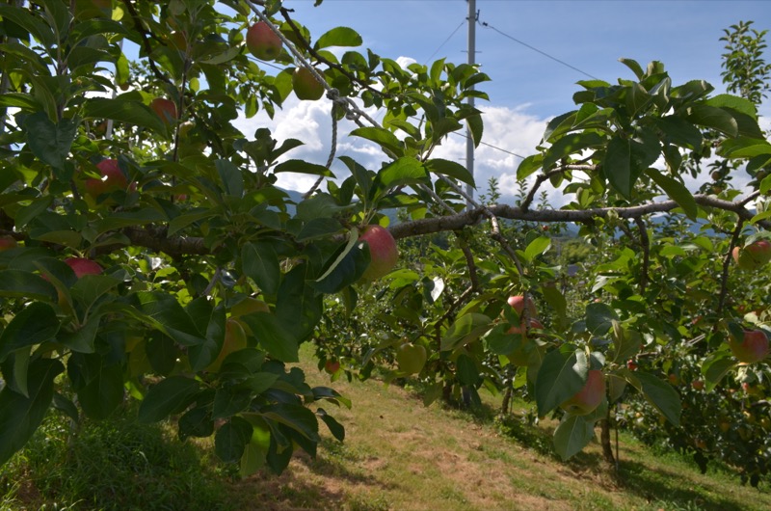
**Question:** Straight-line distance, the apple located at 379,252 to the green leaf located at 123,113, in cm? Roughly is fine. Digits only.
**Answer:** 38

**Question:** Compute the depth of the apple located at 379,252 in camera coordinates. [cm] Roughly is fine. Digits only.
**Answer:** 83

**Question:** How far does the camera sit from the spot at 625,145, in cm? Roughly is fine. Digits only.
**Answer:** 83

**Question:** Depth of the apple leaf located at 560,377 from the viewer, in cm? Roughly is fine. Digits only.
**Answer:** 79

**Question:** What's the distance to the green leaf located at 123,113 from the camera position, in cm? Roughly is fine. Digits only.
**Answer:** 87

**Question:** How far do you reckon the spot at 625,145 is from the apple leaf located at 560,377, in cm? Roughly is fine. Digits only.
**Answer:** 30

